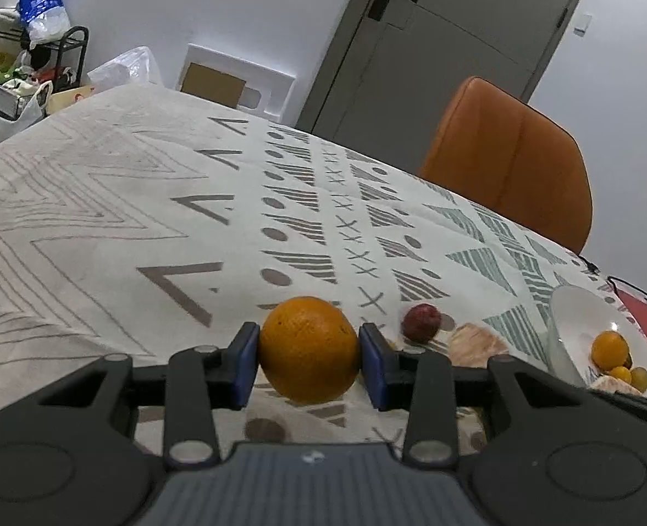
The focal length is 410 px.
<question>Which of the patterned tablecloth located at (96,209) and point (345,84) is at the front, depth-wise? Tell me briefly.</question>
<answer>the patterned tablecloth located at (96,209)</answer>
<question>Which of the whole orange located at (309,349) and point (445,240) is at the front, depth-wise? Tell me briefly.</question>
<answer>the whole orange located at (309,349)</answer>
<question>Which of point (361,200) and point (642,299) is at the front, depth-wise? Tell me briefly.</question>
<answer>point (361,200)</answer>
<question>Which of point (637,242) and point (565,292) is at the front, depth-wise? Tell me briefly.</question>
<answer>point (565,292)</answer>
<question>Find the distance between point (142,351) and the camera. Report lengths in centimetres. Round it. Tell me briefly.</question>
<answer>Approximately 17cm.</answer>
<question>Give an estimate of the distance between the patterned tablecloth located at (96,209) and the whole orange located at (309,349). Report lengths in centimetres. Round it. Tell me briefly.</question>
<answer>They're about 18cm apart.</answer>
